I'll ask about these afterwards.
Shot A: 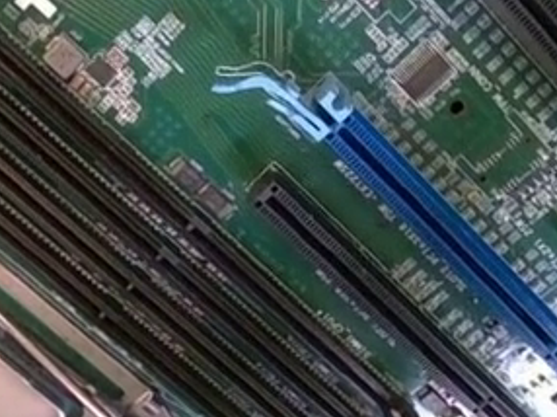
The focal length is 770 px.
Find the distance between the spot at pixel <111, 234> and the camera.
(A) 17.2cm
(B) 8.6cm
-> (A)
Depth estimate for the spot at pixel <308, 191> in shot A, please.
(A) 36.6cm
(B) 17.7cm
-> (B)
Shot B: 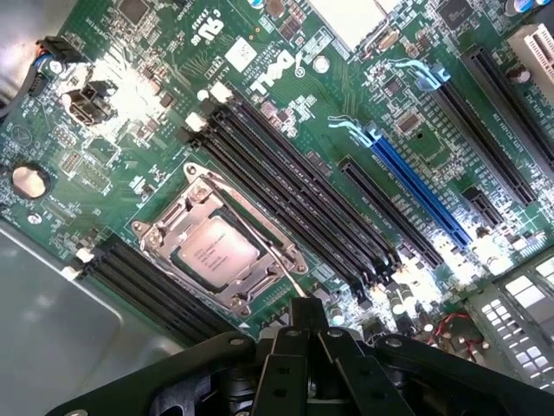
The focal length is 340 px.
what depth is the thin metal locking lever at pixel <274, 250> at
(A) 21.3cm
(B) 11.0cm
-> (A)
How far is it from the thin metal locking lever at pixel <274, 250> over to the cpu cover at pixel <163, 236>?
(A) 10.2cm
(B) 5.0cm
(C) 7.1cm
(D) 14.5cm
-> (C)
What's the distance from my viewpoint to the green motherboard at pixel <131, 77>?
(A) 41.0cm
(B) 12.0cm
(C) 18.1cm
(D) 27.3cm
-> (C)
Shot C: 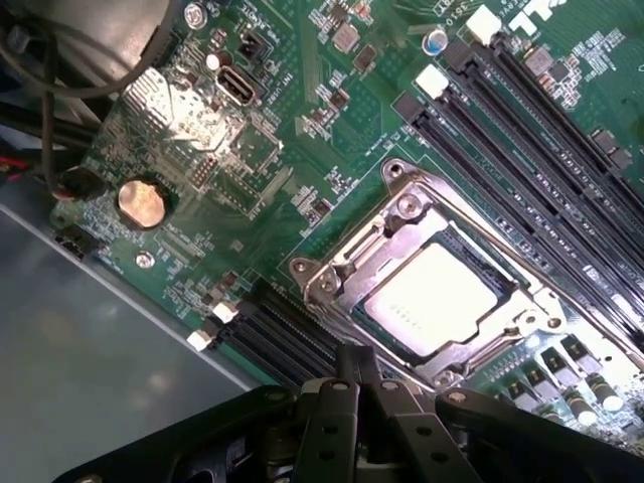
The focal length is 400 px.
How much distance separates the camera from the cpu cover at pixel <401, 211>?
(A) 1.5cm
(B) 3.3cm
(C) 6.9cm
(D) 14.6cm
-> (D)
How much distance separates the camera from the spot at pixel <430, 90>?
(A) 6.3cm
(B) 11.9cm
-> (B)
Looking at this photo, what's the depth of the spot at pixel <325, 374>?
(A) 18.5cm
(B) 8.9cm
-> (A)
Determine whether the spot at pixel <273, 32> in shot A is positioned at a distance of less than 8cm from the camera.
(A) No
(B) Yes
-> (A)
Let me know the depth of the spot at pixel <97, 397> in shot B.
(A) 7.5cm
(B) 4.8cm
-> (A)
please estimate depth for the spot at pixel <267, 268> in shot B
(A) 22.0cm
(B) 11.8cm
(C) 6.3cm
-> (A)
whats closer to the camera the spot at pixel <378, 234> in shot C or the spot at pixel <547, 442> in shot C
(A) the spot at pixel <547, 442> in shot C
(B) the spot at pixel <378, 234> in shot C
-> (A)
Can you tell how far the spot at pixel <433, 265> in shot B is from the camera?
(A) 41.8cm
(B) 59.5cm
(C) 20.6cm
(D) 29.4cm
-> (C)
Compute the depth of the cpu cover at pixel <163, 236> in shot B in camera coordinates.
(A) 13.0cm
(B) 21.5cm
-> (B)
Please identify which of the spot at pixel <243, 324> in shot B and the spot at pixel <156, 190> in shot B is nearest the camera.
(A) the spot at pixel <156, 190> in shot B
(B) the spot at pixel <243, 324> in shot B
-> (A)
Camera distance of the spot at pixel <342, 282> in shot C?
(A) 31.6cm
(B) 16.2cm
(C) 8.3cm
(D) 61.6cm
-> (B)
